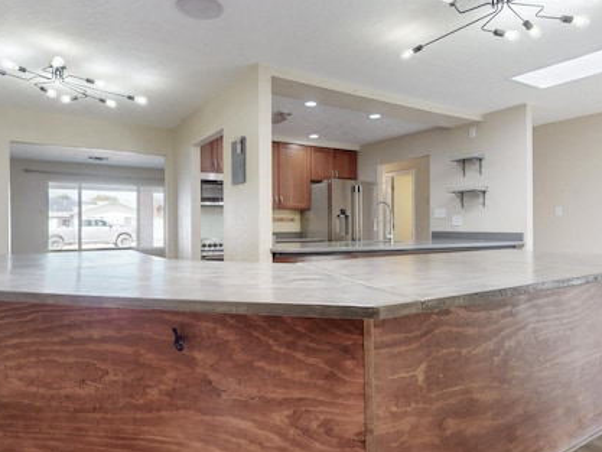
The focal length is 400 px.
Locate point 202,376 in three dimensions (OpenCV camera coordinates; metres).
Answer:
(-0.30, 0.46, 1.22)

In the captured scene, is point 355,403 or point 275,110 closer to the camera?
point 355,403

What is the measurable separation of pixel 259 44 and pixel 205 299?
2275 mm

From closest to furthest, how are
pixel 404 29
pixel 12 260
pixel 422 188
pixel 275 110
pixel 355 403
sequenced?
pixel 355 403 → pixel 12 260 → pixel 404 29 → pixel 275 110 → pixel 422 188

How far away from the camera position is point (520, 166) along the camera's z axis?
14.0 ft

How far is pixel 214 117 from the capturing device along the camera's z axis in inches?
152

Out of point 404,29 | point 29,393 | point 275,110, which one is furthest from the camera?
point 275,110

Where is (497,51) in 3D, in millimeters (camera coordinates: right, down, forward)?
(1423, -1270, 2931)

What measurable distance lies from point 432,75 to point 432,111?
0.89 m

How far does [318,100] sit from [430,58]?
1.06 meters

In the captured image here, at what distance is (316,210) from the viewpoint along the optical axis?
597 centimetres

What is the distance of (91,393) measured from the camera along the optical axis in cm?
131

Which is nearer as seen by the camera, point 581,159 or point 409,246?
point 409,246

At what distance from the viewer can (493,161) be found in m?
4.52

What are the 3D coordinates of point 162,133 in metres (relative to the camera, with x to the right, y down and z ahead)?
(-1.78, -1.18, 5.06)

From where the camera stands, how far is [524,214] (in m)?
4.23

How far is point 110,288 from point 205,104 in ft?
10.8

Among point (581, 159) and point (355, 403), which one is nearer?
point (355, 403)

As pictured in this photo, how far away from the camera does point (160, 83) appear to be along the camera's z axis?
344 centimetres

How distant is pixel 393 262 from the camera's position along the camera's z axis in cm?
194

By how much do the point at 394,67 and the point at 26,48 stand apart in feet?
8.83

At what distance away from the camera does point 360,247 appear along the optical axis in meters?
3.47

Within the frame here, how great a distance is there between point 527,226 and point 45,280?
4.36 m
